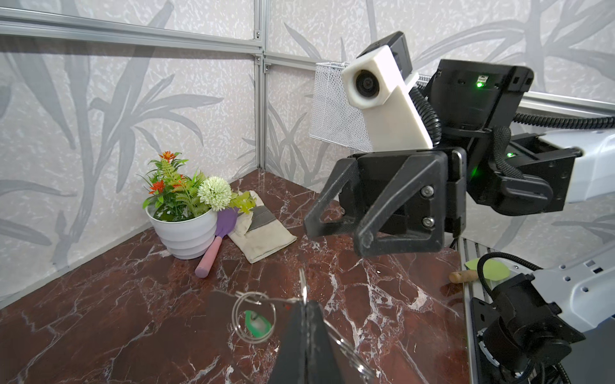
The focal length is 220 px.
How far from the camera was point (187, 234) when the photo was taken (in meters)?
0.42

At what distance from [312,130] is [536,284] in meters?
0.53

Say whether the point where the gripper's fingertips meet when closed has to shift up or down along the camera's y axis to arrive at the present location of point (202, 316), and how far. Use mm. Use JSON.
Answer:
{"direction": "down", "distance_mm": 157}

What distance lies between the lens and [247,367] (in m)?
0.33

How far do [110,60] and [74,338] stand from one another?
1.499 feet

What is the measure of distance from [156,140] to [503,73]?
0.64m

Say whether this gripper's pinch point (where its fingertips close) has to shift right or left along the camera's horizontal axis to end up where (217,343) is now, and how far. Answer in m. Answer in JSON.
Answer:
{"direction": "left", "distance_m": 0.145}

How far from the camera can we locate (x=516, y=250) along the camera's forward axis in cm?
59.0

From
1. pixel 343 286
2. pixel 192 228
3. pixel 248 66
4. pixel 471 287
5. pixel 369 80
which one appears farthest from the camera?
pixel 248 66

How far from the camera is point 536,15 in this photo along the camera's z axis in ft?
1.37

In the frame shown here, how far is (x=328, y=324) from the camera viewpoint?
394 millimetres

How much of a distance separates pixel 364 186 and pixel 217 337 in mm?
344

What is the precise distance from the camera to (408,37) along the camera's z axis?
52.7 cm

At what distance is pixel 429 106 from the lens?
17.5 centimetres

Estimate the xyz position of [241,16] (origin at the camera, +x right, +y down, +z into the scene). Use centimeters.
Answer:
(-18.7, -47.3, 62.6)

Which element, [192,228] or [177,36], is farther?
[177,36]

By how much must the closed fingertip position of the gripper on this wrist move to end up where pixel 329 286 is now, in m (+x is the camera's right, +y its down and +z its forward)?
(0.050, 0.139, 0.368)

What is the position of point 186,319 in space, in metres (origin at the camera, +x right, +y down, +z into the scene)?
(-0.209, 0.209, 0.376)

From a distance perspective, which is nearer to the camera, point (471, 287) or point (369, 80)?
point (369, 80)

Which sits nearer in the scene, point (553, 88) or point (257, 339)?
point (257, 339)

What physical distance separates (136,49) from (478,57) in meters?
0.73

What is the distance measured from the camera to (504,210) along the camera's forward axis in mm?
209

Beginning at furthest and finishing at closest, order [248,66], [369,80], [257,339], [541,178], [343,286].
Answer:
[248,66] > [343,286] > [257,339] > [541,178] > [369,80]

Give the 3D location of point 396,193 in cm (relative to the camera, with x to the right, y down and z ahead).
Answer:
(5.7, 0.1, 13.6)

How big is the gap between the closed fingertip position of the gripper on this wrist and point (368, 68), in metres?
0.15

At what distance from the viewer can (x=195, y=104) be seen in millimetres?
594

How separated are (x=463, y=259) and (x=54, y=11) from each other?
953mm
